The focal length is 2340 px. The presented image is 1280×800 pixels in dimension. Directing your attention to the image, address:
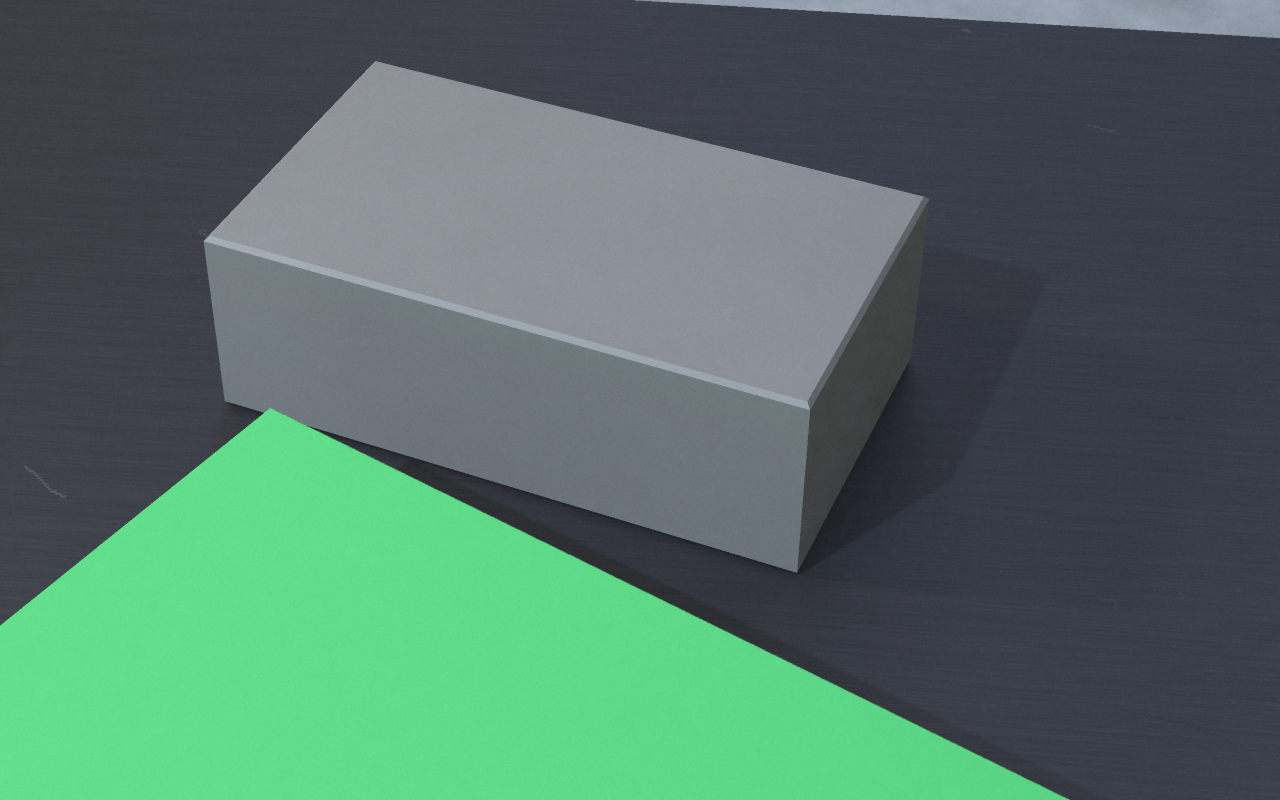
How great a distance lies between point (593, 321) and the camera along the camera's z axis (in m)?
0.366

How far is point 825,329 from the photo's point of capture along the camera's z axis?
0.365 metres

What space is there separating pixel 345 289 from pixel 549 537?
0.052 m

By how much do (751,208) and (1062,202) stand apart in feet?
0.297

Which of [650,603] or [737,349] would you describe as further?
[737,349]

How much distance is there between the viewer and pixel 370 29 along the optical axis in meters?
0.498

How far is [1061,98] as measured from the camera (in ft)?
1.580

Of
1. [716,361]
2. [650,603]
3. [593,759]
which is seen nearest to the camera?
[593,759]

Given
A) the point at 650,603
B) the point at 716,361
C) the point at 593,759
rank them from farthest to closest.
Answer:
the point at 716,361, the point at 650,603, the point at 593,759

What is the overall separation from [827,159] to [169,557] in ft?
0.589

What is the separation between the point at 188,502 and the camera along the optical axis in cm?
34.5

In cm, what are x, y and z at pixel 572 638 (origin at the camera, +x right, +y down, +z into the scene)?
(-0.9, 3.3, 32.5)

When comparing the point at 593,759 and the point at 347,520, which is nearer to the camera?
the point at 593,759

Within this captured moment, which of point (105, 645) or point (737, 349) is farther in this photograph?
point (737, 349)

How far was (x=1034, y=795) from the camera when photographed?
0.304 meters

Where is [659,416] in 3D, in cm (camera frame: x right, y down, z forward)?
(0.3, 0.3, 36.5)

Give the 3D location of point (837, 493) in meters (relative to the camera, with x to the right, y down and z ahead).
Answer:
(0.033, 0.015, 0.387)

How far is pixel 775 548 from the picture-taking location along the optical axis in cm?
37.2

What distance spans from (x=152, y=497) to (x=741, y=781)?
128mm

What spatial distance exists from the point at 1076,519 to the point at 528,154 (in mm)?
111

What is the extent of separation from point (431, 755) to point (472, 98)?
5.72 inches

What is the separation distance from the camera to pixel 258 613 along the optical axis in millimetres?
327

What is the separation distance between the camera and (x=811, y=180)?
1.298 ft
